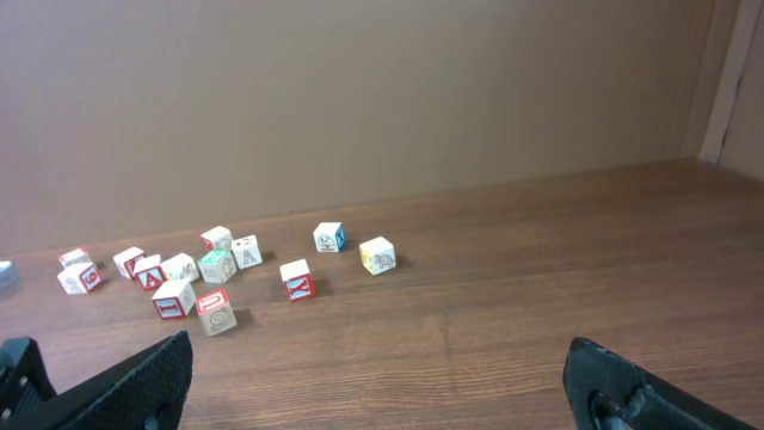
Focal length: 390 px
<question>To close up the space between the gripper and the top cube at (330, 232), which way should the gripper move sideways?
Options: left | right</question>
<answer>left</answer>
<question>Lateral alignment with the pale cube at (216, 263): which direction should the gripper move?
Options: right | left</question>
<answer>left</answer>
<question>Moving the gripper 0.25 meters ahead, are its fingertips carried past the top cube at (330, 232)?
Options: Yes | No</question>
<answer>No</answer>
